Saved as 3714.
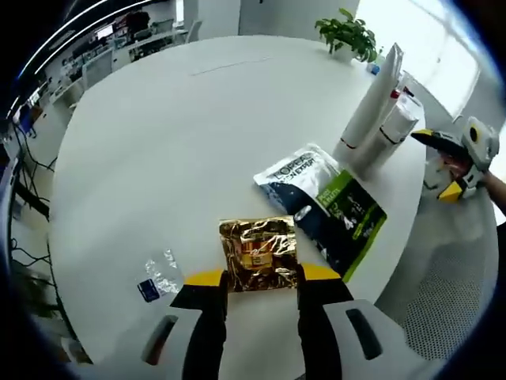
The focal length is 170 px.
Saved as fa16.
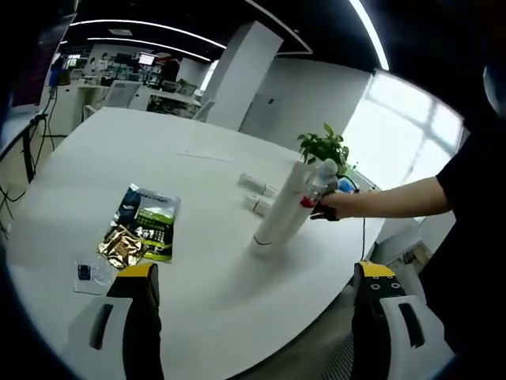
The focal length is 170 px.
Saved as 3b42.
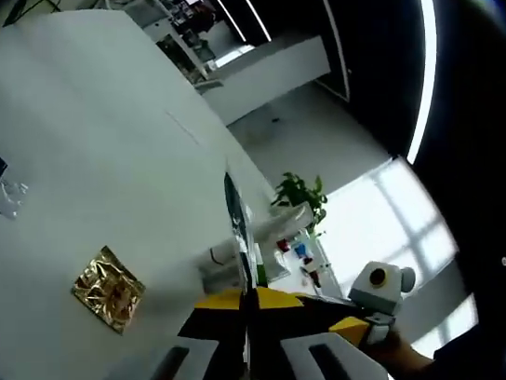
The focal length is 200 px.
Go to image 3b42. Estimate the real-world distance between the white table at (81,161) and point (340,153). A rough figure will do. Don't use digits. Three hundred eighteen centimetres
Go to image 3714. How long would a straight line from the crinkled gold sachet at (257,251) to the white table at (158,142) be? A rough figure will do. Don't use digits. Twenty-two centimetres
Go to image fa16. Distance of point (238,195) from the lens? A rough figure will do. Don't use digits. Forty-seven centimetres
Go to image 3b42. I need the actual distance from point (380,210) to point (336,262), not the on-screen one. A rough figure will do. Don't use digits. Ninety-three centimetres
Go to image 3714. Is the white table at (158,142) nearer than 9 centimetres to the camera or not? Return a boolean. False
